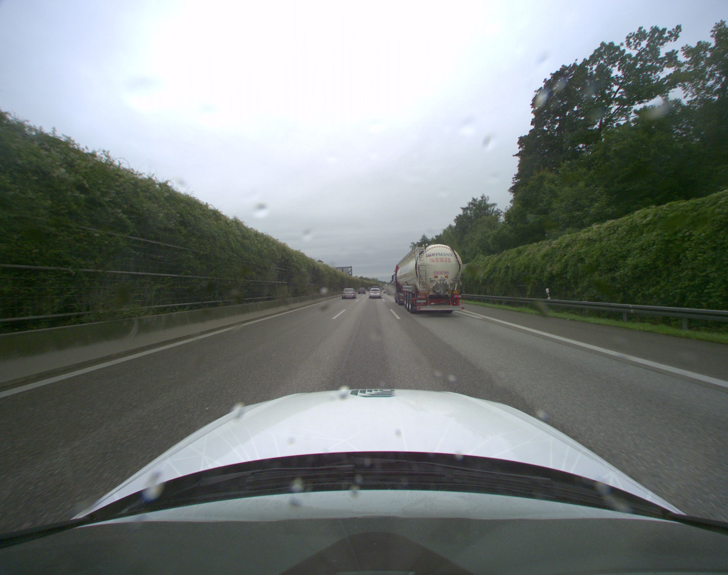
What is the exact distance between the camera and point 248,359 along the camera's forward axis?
5.95 metres

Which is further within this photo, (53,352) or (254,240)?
(254,240)

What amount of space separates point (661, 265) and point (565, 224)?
28.4 ft

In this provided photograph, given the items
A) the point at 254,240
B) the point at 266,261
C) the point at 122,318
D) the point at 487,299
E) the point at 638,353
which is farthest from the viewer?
the point at 487,299

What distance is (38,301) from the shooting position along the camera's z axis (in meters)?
5.78

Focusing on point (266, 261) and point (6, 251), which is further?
point (266, 261)

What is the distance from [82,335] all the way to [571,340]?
1175cm

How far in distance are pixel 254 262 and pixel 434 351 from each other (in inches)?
468

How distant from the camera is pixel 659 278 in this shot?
1059 cm

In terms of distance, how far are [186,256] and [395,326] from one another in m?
8.00

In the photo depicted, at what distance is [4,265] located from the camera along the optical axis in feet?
16.4

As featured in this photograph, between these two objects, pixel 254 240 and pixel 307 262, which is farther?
pixel 307 262

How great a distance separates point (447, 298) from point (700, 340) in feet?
29.5

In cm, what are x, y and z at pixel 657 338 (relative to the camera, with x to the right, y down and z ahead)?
(798, 144, 752)

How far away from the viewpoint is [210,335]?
9109 millimetres

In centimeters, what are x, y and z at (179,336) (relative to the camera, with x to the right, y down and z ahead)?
(-580, 152, 835)

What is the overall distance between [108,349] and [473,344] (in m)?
8.71

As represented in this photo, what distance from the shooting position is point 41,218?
5368 millimetres

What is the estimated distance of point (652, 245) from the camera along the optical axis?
10.7 meters

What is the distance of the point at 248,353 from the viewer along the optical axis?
647 centimetres

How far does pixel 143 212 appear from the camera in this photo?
7759mm

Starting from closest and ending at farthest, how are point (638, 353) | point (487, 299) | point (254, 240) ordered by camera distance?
point (638, 353) < point (254, 240) < point (487, 299)

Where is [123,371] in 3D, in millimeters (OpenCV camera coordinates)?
(-4670, 1602, 5179)
